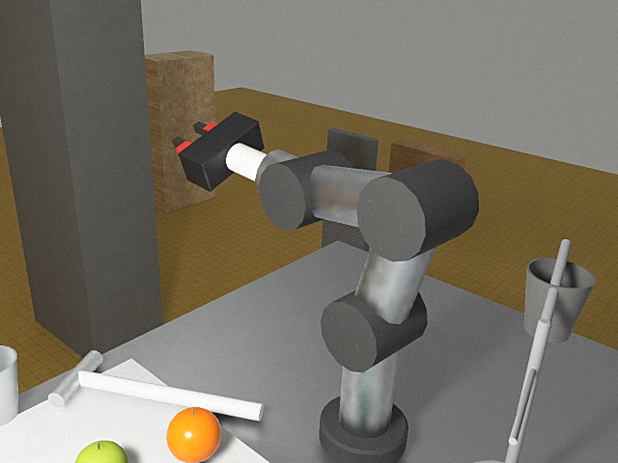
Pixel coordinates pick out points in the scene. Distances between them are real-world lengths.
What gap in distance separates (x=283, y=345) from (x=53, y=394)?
378 millimetres

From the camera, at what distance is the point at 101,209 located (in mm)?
2018

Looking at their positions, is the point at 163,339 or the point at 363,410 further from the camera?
the point at 163,339

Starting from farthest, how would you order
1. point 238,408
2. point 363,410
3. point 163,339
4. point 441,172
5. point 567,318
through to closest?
1. point 163,339
2. point 238,408
3. point 363,410
4. point 567,318
5. point 441,172

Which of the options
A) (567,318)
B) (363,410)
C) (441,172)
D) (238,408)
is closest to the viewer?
(441,172)

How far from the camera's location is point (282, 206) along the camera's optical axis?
829 mm

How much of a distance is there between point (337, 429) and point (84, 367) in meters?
0.41

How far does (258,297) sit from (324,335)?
1.466 ft

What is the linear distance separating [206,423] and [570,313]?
0.48m

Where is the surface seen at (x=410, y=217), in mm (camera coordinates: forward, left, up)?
(632, -106, 15)

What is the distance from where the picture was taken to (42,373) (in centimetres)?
217.2

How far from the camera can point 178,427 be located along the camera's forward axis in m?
0.79

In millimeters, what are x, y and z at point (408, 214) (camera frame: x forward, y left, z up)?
(633, -105, 18)

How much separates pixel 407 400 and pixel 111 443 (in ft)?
1.46

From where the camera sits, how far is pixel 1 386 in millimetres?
832

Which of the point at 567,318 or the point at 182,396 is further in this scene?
the point at 182,396

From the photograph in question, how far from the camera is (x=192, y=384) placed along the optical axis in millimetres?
965

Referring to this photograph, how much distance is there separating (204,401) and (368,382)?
26.3 cm

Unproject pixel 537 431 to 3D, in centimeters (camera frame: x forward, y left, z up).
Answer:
(90.0, -34.0, -29.8)

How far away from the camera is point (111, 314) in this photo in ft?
7.16

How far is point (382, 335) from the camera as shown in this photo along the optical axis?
0.73 metres

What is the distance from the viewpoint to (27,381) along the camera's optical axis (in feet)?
6.99

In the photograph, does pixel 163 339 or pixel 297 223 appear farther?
pixel 163 339
